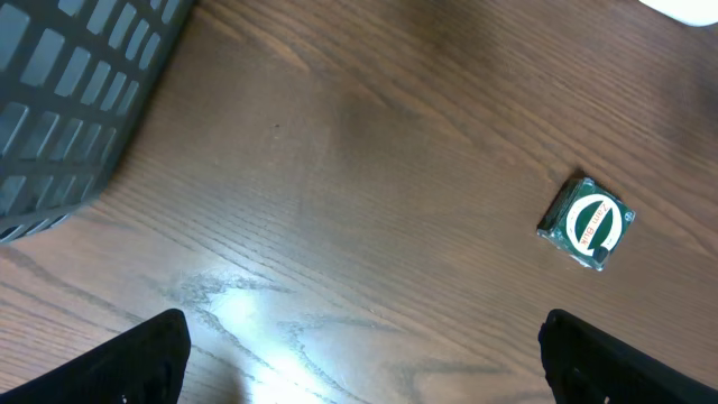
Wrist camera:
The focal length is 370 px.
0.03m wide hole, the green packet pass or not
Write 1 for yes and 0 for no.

0

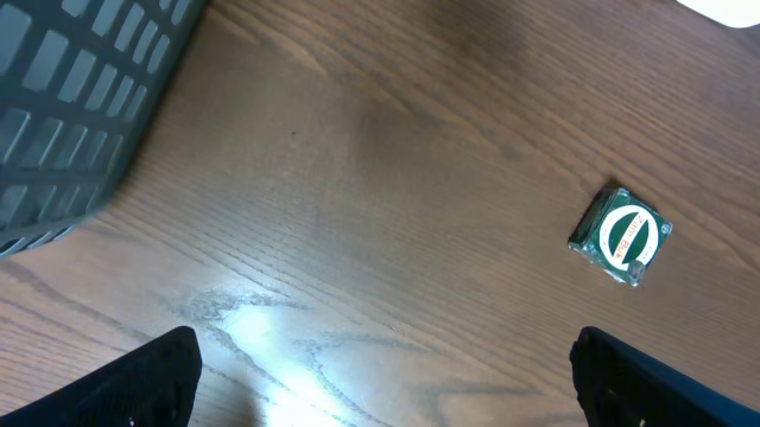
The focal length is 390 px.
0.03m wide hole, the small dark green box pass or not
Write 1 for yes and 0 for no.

0

